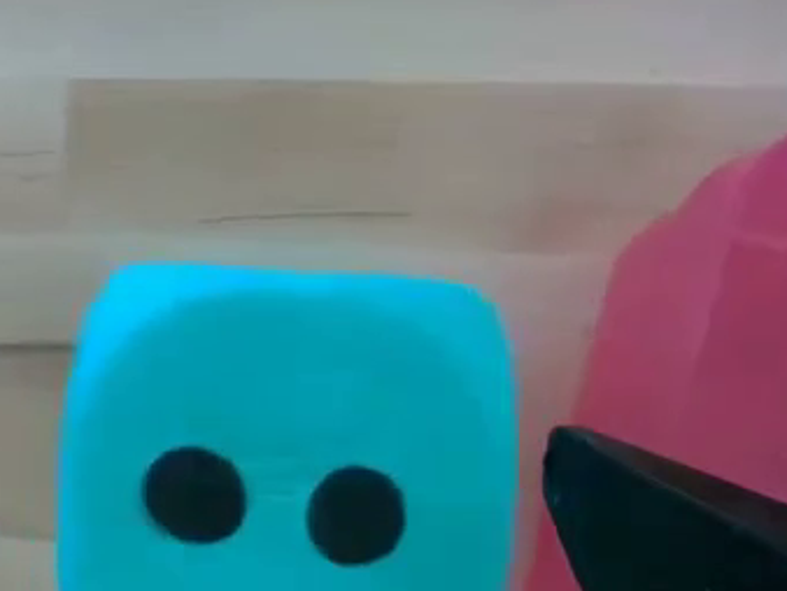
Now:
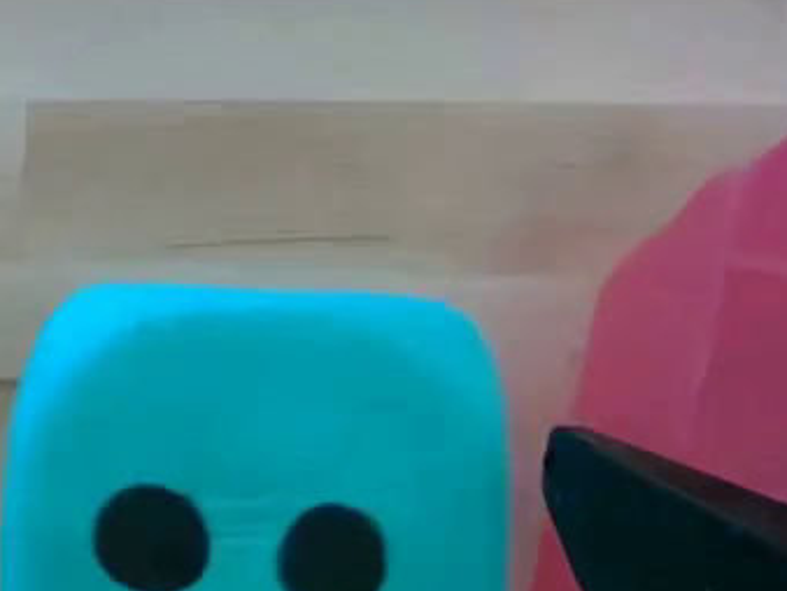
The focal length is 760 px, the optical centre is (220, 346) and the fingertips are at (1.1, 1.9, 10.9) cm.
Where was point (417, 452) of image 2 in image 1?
[433, 421]
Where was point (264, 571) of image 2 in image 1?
[295, 524]
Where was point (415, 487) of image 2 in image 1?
[430, 454]
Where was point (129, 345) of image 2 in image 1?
[170, 322]
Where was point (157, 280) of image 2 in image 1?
[191, 251]
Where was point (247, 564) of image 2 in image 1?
[280, 518]
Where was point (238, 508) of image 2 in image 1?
[272, 468]
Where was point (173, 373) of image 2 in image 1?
[213, 346]
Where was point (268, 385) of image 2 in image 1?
[299, 358]
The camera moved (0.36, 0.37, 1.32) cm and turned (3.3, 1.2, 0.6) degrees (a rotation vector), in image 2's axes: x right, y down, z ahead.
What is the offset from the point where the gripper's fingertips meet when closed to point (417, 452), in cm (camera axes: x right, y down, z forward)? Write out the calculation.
In image 1: (433, 421)
Lens distortion: small, but the shift is too small to rely on once the turn is undone
Depth: about 11.5 cm
Right of the camera = (x - centre x) * depth / focal length = (417 - 220) * 11.5 / 760 = 3.0 cm
Down from the camera = (y - centre y) * depth / focal length = (452 - 346) * 11.5 / 760 = 1.6 cm
Offset = (right, down, depth) - fingertips = (3.0, 1.6, 11.5) - (1.1, 1.9, 10.9) = (1.9, -0.3, 0.6) cm
Between the fingers? maybe
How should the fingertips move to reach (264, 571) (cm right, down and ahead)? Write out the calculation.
In image 1: (295, 524)
Lens distortion: small
Without the rotation = (295, 524) rotated by (-3.3, -1.2, -0.6) degrees = (282, 570)
Shift in x = 282 - 264 = 18 px
Pixels from centre = 282 - 220 = 62 px
Depth = (focal length * move right - pixels from centre * move ahead) / shift = (760 * 0.36 - 62 * 1.32) / 18 = (273.6 - 81.84) / 18 = 191.76 / 18 = 10.7 cm
Right of the camera = (x - centre x) * depth / focal length = (264 - 220) * 10.7 / 760 = 0.6 cm
Down from the camera = (y - centre y) * depth / focal length = (571 - 346) * 10.7 / 760 = 3.2 cm
Offset = (right, down, depth) - fingertips = (0.6, 3.2, 10.7) - (1.1, 1.9, 10.9) = (-0.5, 1.3, -0.2) cm
Between the fingers? maybe
